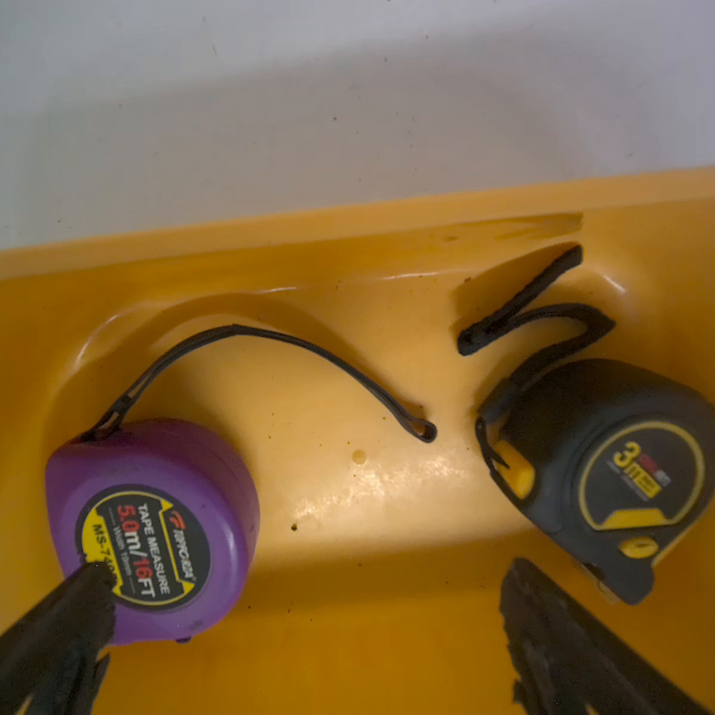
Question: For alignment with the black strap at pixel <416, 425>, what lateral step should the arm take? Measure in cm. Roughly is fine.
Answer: right by 4

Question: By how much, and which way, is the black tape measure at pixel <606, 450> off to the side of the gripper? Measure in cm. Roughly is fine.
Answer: right by 9

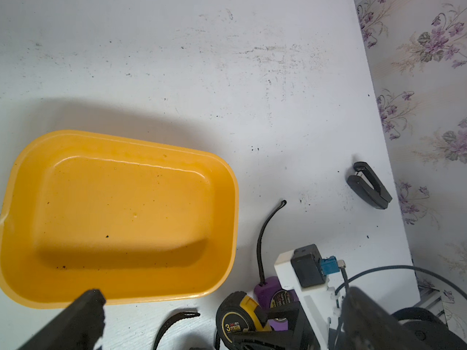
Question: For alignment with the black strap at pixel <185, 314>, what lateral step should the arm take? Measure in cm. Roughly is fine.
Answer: left by 5

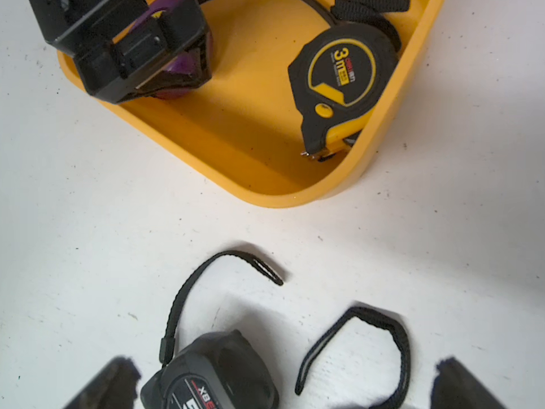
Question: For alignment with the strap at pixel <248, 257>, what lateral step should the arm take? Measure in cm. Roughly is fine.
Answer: left by 2

